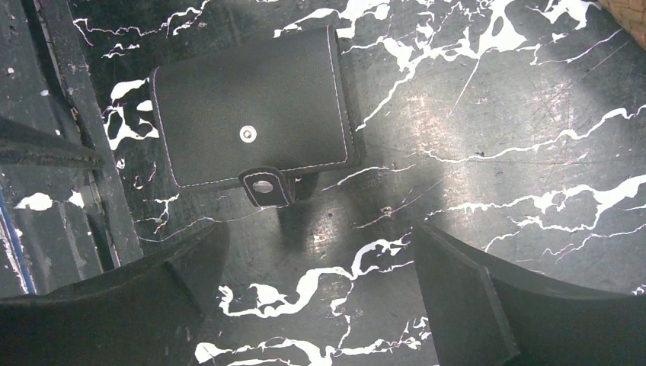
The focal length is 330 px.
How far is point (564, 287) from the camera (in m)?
0.069
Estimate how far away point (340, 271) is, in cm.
19.6
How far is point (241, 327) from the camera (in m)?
0.212
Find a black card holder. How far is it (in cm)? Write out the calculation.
Location: (250, 101)
Edge pixels: (163, 141), (346, 100)
Size in pixels = sqrt((346 - 163)^2 + (141 - 100)^2) = 188 px
Actual size: about 10.3 cm
Distance from the camera = focal length * actual size / size in pixels = 330 * 10.3 / 188 = 18.1 cm
